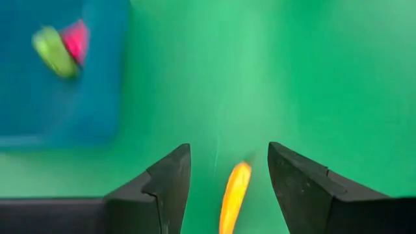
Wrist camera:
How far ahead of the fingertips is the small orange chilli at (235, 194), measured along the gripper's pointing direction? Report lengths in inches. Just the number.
1.3
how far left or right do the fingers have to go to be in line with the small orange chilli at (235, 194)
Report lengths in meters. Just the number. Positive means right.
0.011
